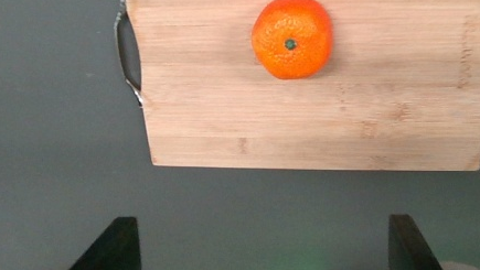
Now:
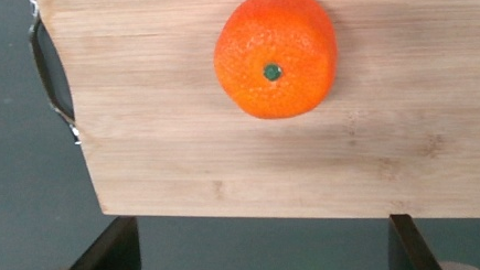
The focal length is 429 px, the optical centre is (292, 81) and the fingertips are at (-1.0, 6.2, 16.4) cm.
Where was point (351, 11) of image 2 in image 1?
[342, 11]
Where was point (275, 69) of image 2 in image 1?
[292, 42]
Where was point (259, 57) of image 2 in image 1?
[282, 34]
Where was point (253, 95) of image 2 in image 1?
[277, 59]
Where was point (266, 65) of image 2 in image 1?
[286, 39]
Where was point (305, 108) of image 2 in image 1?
[311, 71]
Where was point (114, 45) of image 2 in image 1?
[176, 32]
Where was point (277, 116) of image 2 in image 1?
[292, 76]
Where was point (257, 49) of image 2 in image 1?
[281, 28]
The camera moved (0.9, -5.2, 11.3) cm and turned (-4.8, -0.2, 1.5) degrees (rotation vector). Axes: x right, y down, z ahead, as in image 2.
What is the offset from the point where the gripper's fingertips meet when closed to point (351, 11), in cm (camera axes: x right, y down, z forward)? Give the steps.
In image 1: (342, 11)
Lens distortion: small
Without the rotation = (342, 11) rotated by (4.8, 0.2, -1.5) degrees = (342, -28)
Disparity in y = -28 − 11 = -39 px
Pixels from centre = -28 − 81 = -109 px
Depth = (focal length × move down − pixels from centre × move ahead) ÷ disparity = (429 × (-5.2) − (-109) × 11.3) ÷ (-39) = (-2230.8 − (-1231.7)) ÷ (-39) = -999.1 ÷ (-39) = 25.6 cm
Right of the camera = (x − centre x) × depth ÷ focal length = (351 − 292) × 25.6 ÷ 429 = 3.5 cm
Down from the camera = (y − centre y) × depth ÷ focal length = (11 − 81) × 25.6 ÷ 429 = -4.2 cm
Offset = (right, down, depth) − fingertips = (3.5, -4.2, 25.6) − (-1.0, 6.2, 16.4) = (4.5, -10.4, 9.2) cm
Between the fingers? no
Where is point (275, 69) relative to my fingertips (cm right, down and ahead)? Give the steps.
In image 1: (292, 42)
Lens distortion: small
Without the rotation = (292, 42) rotated by (4.8, 0.2, -1.5) degrees = (292, 5)
Disparity in y = 5 − 69 = -64 px
Pixels from centre = 5 − 81 = -76 px
Depth = (focal length × move down − pixels from centre × move ahead) ÷ disparity = (429 × (-5.2) − (-76) × 11.3) ÷ (-64) = (-2230.8 − (-858.8)) ÷ (-64) = -1372 ÷ (-64) = 21.4 cm
Right of the camera = (x − centre x) × depth ÷ focal length = (275 − 292) × 21.4 ÷ 429 = -0.8 cm
Down from the camera = (y − centre y) × depth ÷ focal length = (69 − 81) × 21.4 ÷ 429 = -0.6 cm
Offset = (right, down, depth) − fingertips = (-0.8, -0.6, 21.4) − (-1.0, 6.2, 16.4) = (0.2, -6.8, 5.0) cm
Between the fingers? no
